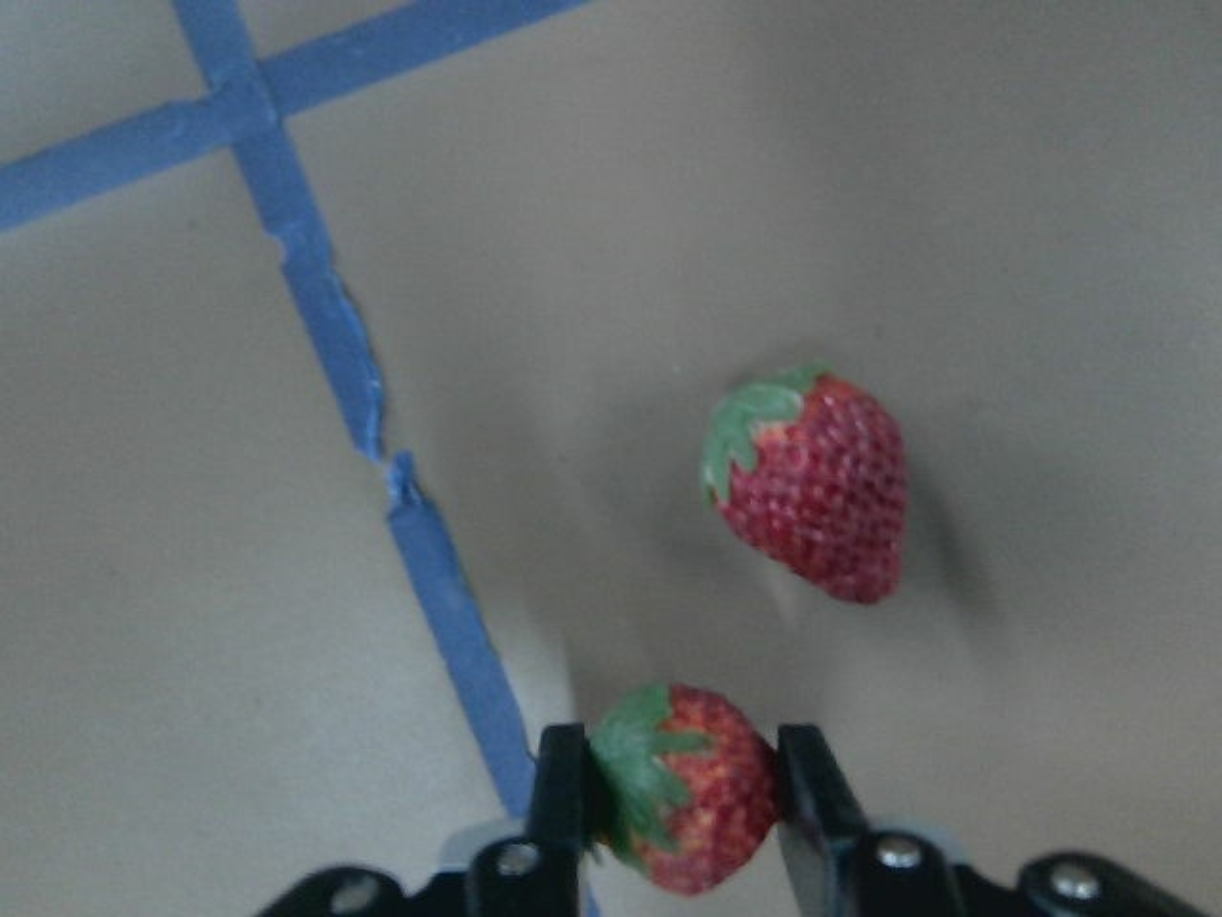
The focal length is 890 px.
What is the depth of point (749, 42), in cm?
15.0
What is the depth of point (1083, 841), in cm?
17.5
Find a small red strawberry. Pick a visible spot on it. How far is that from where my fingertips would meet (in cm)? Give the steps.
Where the fingertips would meet: pixel (681, 780), depth ≈ 16.0 cm
Small red strawberry: pixel (804, 472), depth ≈ 13.3 cm
Ahead = object depth − fingertip depth = 13.3 − 16.0 = -2.7 cm
Right of the fingertips ≈ 1.6 cm
Down from the fingertips ≈ -5.6 cm
Straight-line distance = √(ahead² + right² + down²) = √((-2.7)² + 1.6² + (-5.6)²) = 6.4 cm
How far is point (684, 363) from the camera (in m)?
0.158
